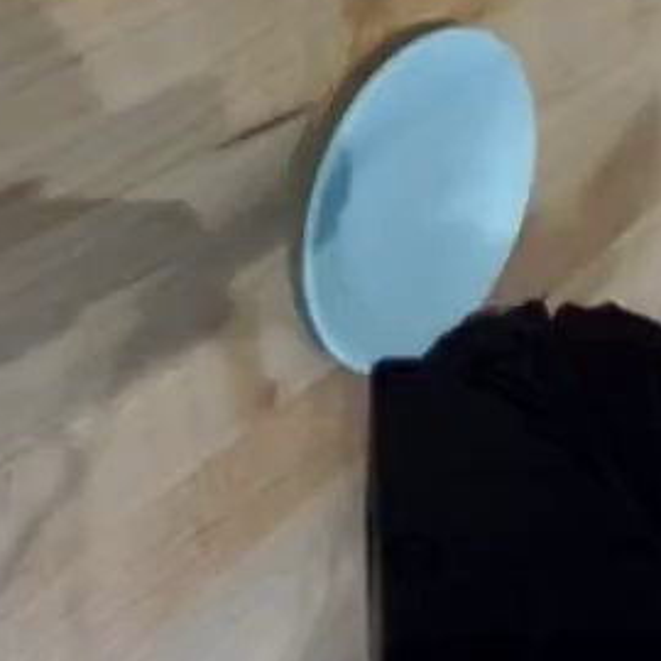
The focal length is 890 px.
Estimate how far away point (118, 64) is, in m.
0.196
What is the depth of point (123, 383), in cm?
22.7
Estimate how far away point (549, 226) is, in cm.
37.0
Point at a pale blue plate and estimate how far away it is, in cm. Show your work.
Location: (419, 189)
Opposite edges: (354, 367), (484, 29)
Size in pixels = sqrt((484 - 354)^2 + (367 - 29)^2) = 362 px
True size ≈ 11.3 cm
Distance = focal length * true size / size in pixels = 890 * 11.3 / 362 = 27.8 cm
